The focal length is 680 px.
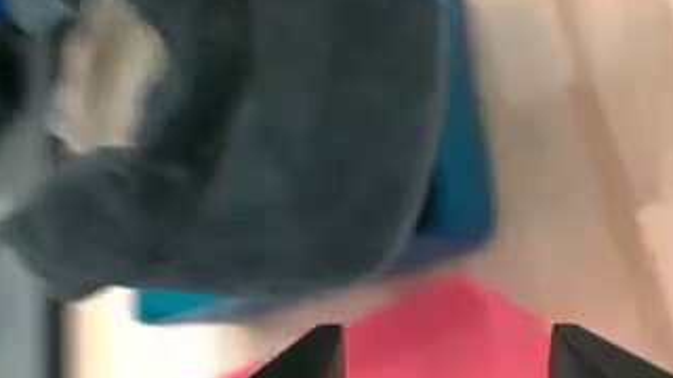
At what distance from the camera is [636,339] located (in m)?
0.299

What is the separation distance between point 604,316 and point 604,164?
0.076 metres

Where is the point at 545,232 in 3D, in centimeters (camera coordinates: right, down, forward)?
(10.9, 2.2, 34.5)

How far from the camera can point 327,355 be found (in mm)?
91

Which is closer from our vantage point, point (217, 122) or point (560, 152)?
point (217, 122)

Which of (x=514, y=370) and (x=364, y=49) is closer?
(x=364, y=49)

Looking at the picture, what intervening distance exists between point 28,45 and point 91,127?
3081mm

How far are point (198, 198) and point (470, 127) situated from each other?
0.172m

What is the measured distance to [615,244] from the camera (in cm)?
31.8

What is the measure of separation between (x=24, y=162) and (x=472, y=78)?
123.98 inches

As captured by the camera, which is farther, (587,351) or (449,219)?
(449,219)

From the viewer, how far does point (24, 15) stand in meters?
3.526

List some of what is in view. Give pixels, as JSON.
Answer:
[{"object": "hat", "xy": [257, 131]}]

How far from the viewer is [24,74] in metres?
3.389

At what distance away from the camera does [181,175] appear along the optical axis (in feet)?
0.888

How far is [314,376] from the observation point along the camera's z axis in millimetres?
83

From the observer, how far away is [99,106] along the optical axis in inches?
25.90

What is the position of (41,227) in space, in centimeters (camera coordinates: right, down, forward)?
(-11.2, 1.5, 26.7)
